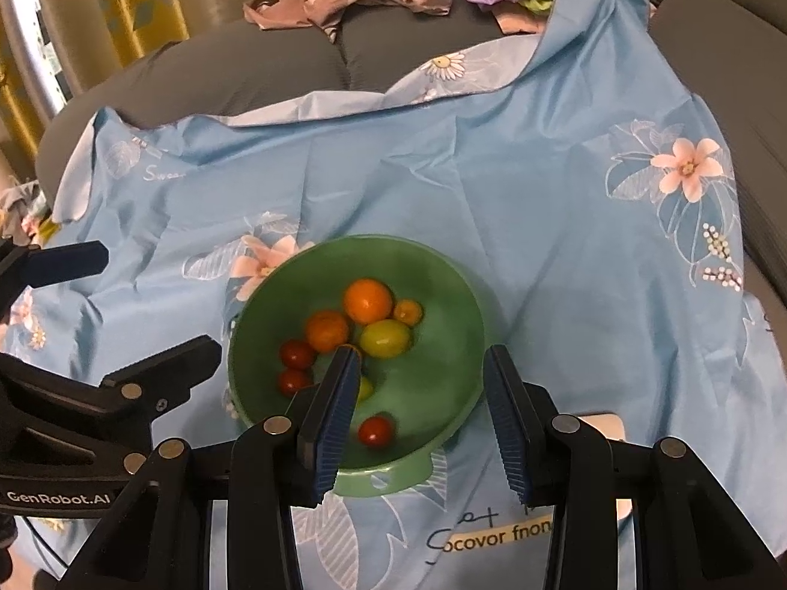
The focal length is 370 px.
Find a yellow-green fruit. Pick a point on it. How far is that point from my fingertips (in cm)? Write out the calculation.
Where the fingertips would meet: at (428, 360), depth ~ 12.9 cm
Yellow-green fruit: at (385, 339), depth ~ 31.5 cm
Ahead = object depth - fingertip depth = 31.5 - 12.9 = 18.6 cm
Right of the fingertips ~ -3.6 cm
Down from the fingertips ~ 3.4 cm
Straight-line distance = sqrt(ahead**2 + right**2 + down**2) = sqrt(18.6**2 + (-3.6)**2 + 3.4**2) = 19.2 cm
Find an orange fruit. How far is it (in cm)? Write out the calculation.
Location: (368, 301)
Opposite edges: (344, 308), (390, 292)
Apparent size = sqrt((390 - 344)**2 + (308 - 292)**2) = 49 px
Actual size ~ 4.6 cm
Depth = focal length * actual size / apparent size = 370 * 4.6 / 49 = 34.7 cm
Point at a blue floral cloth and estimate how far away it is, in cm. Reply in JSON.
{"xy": [559, 163], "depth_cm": 51.5}
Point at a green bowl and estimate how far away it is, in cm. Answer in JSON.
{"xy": [428, 388], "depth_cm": 31.0}
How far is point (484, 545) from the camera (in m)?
0.22
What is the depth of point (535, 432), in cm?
7.5
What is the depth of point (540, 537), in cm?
22.2
